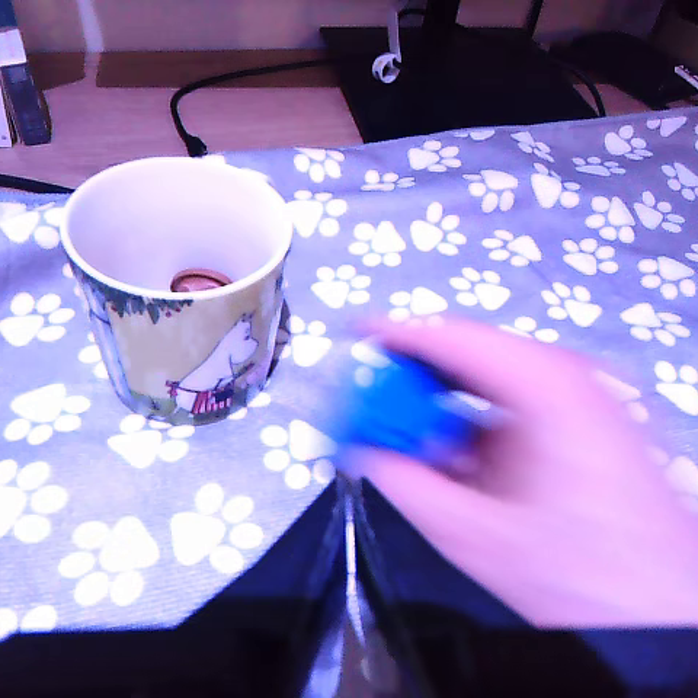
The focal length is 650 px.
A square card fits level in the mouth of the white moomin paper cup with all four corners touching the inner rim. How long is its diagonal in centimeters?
7.8 centimeters
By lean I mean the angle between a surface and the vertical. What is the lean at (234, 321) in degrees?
5°
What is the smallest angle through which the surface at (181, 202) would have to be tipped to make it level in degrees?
77°
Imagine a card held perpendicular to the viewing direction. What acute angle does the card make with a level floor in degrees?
43°
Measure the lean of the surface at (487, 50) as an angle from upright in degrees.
87°
